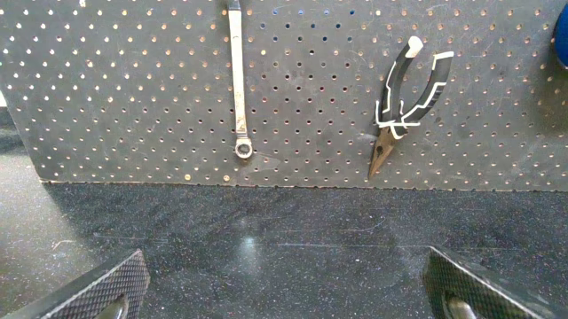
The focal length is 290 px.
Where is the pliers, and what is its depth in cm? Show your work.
Position in the image: (393, 119)
Endpoints: (377, 101), (420, 119)
Span in pixels = √((420 - 377)² + (119 - 101)²) = 47 px
Real span ≈ 5.3 cm
Depth = focal length · real span / span in pixels = 290 · 5.3 / 47 = 32.7 cm
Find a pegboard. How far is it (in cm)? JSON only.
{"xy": [117, 81], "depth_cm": 32.9}
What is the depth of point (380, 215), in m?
0.337
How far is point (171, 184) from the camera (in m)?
0.393
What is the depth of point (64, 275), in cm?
26.9
